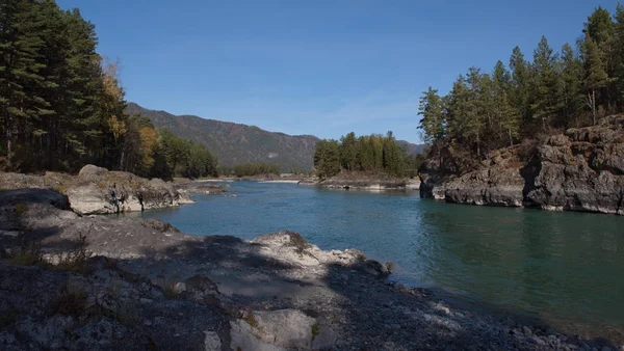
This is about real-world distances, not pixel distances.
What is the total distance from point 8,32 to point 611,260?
156 ft

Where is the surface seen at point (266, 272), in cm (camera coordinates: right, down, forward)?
(-166, 356, 1369)

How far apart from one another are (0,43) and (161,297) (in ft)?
124

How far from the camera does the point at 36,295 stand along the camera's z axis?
5.30 m

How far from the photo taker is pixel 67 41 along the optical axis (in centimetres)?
4038

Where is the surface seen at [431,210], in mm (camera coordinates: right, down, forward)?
(15056, 4405, 47250)

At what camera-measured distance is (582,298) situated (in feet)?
46.2

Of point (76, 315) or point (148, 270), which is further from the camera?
point (148, 270)

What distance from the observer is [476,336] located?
9039mm

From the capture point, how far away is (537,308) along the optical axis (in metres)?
13.2

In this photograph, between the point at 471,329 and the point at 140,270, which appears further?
the point at 140,270

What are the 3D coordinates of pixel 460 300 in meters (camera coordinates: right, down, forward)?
(5.58, 4.72, 14.08)

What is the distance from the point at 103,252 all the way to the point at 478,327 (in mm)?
13370

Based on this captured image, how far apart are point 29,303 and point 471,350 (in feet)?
26.6

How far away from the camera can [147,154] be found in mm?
70438

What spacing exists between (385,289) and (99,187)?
109 feet

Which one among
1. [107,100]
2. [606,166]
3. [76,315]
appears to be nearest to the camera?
[76,315]

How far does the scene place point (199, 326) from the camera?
228 inches

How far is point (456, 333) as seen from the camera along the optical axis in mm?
8992

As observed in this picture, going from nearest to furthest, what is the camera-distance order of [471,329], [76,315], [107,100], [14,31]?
[76,315] → [471,329] → [14,31] → [107,100]

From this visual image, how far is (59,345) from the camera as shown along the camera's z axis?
4781mm

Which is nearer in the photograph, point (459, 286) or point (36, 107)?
point (459, 286)

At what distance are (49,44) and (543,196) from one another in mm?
58105
